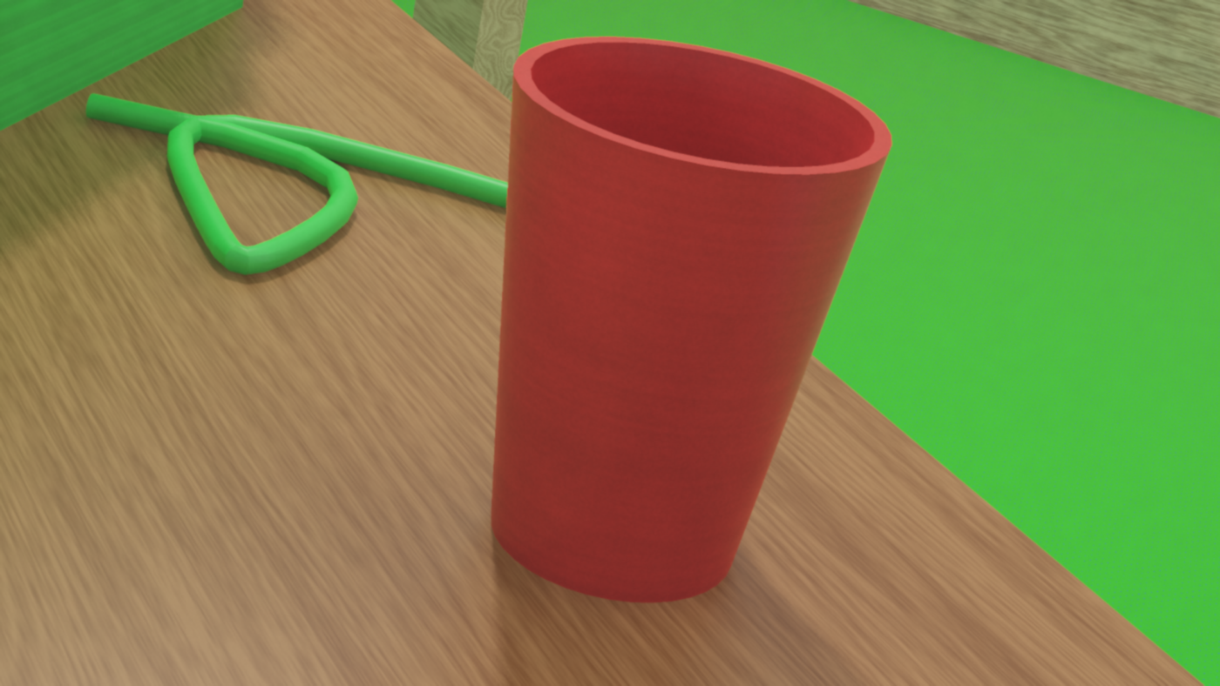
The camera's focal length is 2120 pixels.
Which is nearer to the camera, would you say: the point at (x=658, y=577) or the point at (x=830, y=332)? The point at (x=658, y=577).
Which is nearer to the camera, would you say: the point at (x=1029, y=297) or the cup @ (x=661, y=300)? The cup @ (x=661, y=300).
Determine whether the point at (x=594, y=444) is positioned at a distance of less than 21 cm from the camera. No.
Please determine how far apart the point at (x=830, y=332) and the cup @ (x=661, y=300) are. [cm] About 218.0 cm.
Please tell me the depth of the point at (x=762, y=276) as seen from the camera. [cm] About 34.8 cm.
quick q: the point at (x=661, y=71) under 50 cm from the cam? Yes.
